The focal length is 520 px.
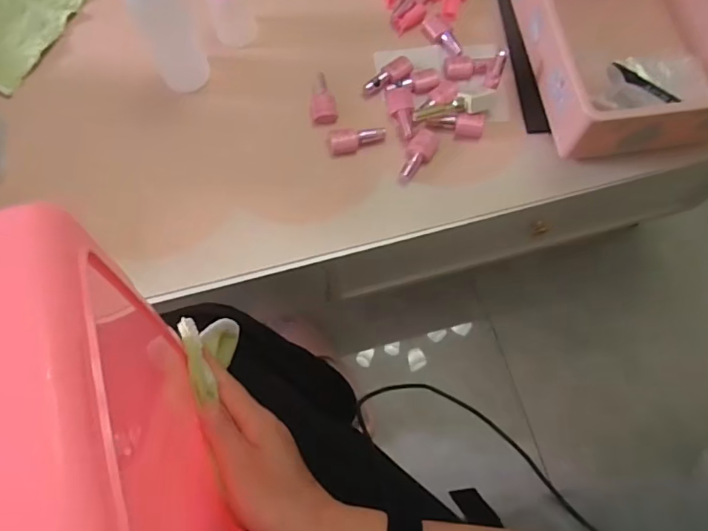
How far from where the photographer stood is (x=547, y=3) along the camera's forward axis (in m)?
0.615

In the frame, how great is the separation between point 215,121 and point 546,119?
43.3 centimetres

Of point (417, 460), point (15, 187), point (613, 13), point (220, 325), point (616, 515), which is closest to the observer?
point (220, 325)

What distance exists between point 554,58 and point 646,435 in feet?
2.133

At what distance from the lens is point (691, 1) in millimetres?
687

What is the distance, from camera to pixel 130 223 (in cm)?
65.0

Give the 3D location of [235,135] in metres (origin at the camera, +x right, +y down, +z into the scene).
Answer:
(-0.160, -0.175, 0.688)

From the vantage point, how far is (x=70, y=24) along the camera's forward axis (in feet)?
2.357

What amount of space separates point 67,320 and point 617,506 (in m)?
0.530

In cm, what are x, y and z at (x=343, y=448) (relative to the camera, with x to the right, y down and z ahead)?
(-1.0, 16.2, 45.8)

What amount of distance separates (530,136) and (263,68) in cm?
36.6

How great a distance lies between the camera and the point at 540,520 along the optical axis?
1.746 feet

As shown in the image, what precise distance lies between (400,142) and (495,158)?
0.121 meters

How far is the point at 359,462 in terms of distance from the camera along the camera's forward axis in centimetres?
46.4

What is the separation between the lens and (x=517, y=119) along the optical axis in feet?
2.230

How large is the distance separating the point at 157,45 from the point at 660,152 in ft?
2.038

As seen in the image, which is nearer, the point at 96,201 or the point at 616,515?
the point at 616,515

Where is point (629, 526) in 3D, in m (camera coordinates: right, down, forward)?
(0.260, 0.247, 0.501)

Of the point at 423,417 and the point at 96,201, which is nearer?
the point at 96,201

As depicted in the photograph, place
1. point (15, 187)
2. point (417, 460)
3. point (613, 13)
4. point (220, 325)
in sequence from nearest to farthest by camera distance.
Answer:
point (220, 325) < point (15, 187) < point (613, 13) < point (417, 460)

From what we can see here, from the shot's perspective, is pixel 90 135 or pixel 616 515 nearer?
pixel 616 515

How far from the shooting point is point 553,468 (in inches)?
33.85

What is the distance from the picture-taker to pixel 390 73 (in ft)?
2.252
